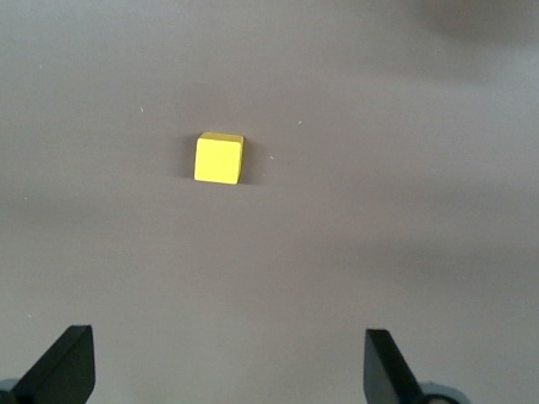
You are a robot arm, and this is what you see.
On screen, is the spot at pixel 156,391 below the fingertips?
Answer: Yes.
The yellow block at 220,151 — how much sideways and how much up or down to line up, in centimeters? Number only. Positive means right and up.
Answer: [-3.5, 4.1]
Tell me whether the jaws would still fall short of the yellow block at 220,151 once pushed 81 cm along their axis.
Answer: No.
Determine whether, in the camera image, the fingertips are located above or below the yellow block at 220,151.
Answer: Below.
